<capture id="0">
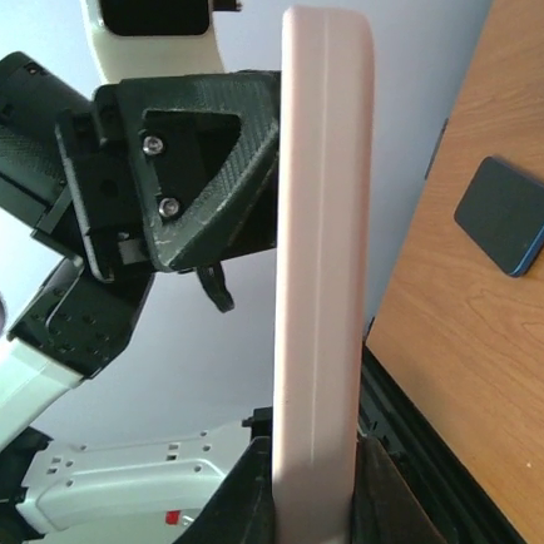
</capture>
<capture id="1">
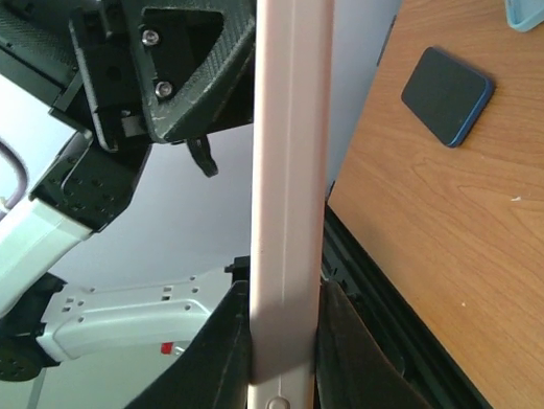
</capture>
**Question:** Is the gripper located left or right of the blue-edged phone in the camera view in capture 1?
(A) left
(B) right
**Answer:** (A) left

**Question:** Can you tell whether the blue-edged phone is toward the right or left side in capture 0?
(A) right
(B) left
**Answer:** (A) right

